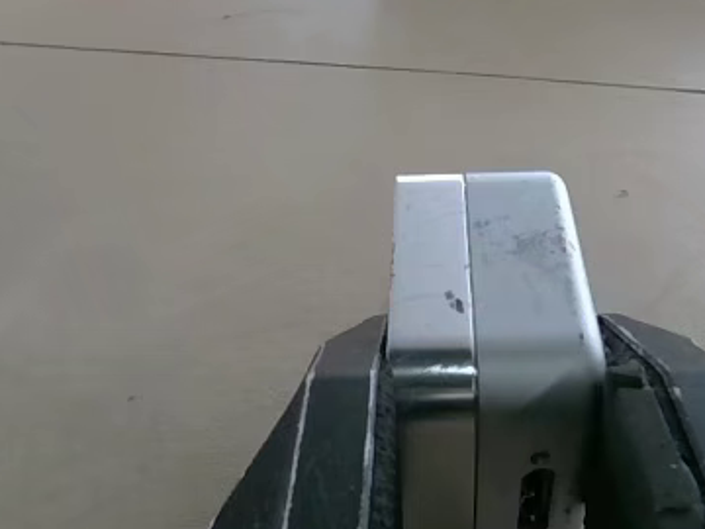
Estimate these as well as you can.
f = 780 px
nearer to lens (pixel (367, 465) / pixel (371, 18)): Pixel (367, 465)
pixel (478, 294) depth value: 0.084 m
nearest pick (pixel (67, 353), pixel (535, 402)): Pixel (535, 402)
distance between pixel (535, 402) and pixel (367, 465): 0.020 m
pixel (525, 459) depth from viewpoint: 0.078 m
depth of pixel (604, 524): 0.073 m
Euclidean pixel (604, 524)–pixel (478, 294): 0.027 m
